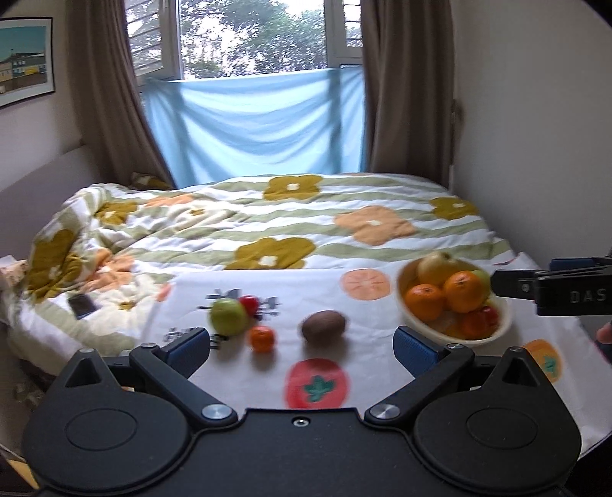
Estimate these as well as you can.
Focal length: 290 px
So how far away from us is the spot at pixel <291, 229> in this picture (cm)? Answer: About 99.3 centimeters.
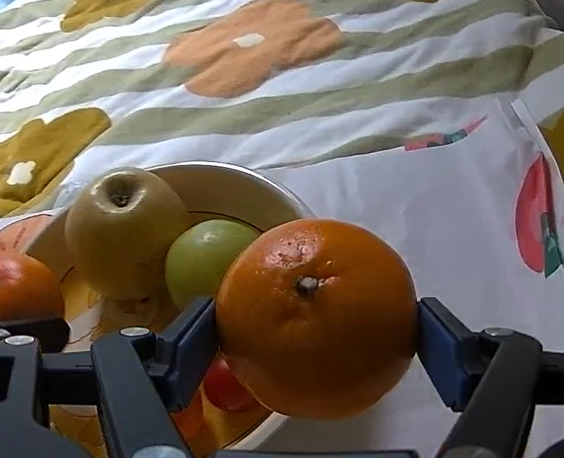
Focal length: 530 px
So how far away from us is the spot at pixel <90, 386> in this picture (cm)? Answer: About 9.1 centimeters.
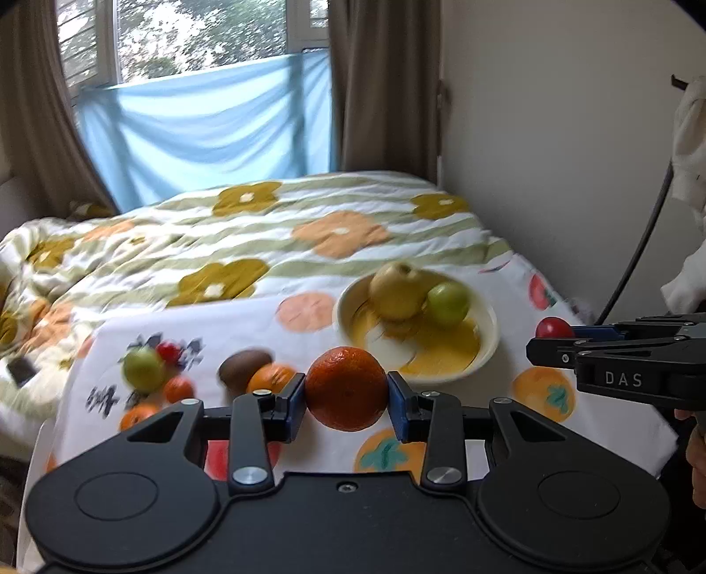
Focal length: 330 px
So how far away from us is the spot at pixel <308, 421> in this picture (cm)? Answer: About 31.7 centimeters.
